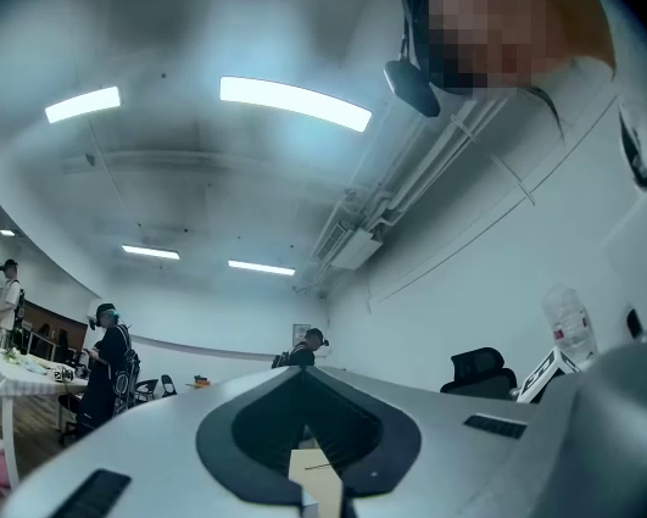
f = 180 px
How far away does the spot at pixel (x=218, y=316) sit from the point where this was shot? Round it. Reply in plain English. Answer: Seen from the camera, the spot at pixel (x=218, y=316) lies at a depth of 3.9 metres.
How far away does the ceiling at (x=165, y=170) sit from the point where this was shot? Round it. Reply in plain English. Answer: Seen from the camera, the ceiling at (x=165, y=170) lies at a depth of 1.9 metres.
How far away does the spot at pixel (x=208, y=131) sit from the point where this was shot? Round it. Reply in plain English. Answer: Seen from the camera, the spot at pixel (x=208, y=131) lies at a depth of 1.9 metres.
